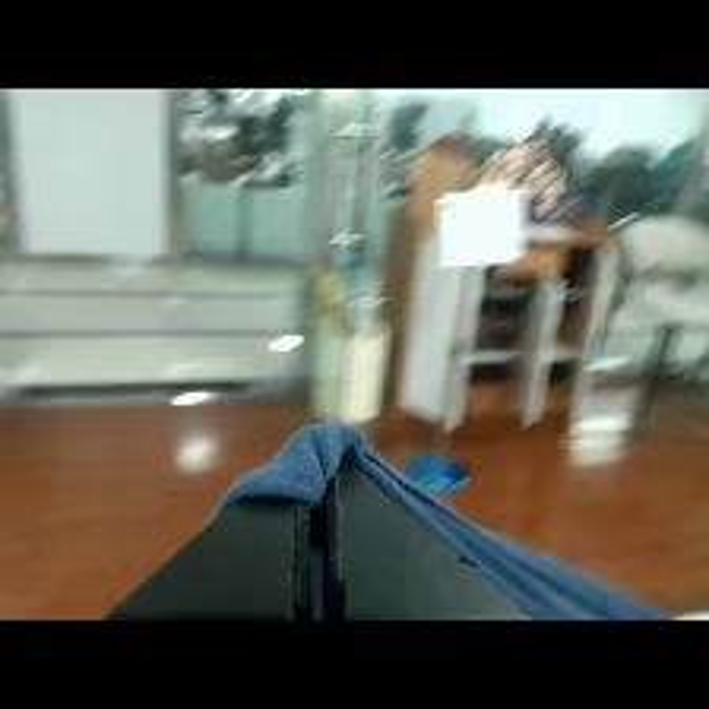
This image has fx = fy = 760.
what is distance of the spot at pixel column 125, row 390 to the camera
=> 2.70 metres
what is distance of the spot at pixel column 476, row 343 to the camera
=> 2.67 metres
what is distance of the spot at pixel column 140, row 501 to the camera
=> 2.12 metres
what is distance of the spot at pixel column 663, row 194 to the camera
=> 2.79 metres
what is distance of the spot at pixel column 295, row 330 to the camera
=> 2.78 metres
